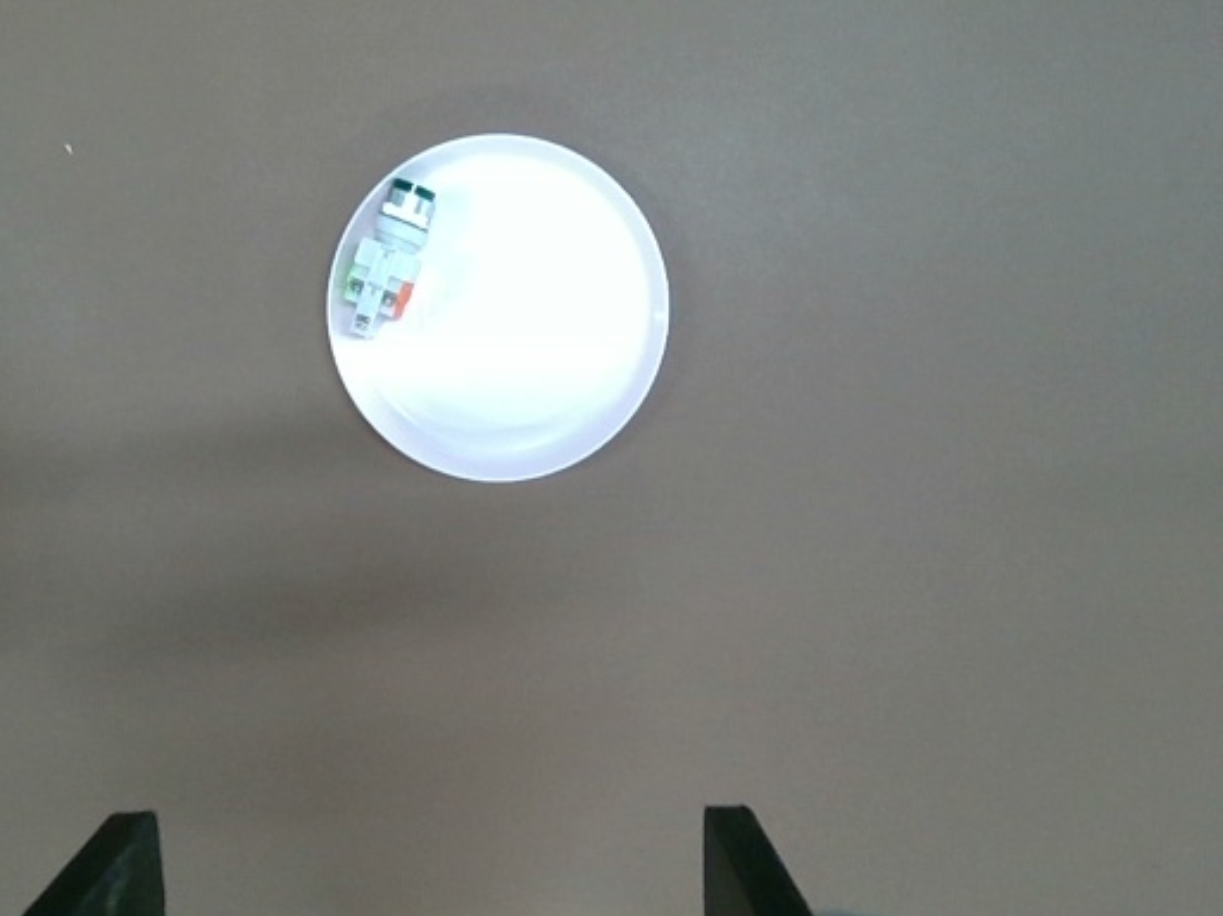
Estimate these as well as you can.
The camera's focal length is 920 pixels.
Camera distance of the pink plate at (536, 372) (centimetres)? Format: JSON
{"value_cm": 51.6}
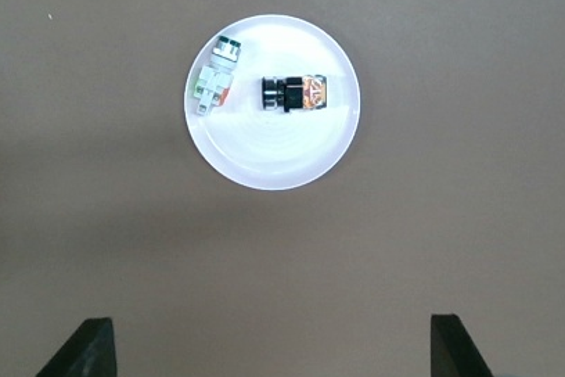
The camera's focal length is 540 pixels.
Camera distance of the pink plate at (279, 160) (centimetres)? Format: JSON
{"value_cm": 58.6}
